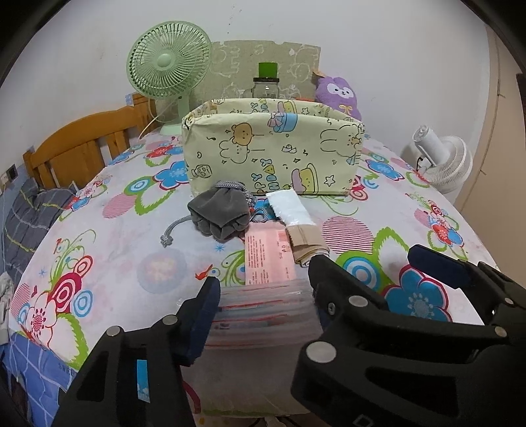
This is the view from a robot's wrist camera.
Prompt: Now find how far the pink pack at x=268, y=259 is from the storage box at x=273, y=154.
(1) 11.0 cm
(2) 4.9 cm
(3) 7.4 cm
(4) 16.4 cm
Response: 1

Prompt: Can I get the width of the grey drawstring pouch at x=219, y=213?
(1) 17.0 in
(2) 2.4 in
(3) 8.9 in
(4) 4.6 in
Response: 2

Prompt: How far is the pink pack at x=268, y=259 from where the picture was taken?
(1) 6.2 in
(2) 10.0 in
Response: 1

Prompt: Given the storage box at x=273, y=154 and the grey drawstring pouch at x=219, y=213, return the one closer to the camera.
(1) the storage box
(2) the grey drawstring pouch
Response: 2

